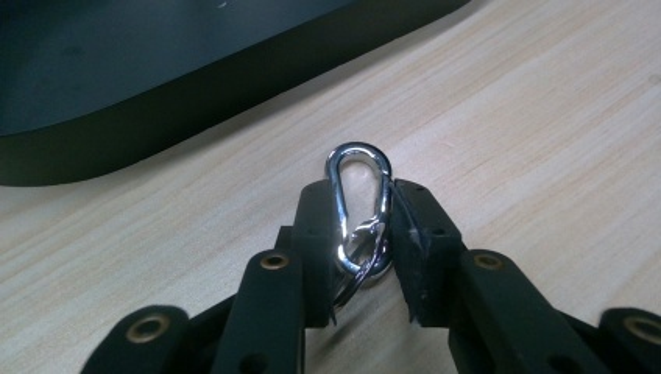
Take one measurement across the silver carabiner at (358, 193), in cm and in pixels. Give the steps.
True size ≈ 4.4 cm
Edges: (358, 142), (358, 285)
Size in the image = 285 - 142 = 143 px
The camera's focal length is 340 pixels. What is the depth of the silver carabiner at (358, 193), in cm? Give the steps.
Distance = focal length × true size / size in the image = 340 × 4.4 / 143 = 10.5 cm
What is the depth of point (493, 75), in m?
0.145
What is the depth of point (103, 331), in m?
0.101
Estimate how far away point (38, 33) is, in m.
0.148
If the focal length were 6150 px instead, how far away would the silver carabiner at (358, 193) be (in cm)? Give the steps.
Distance = focal length × true size / size in the image = 6150 × 4.4 / 143 = 189.2 cm
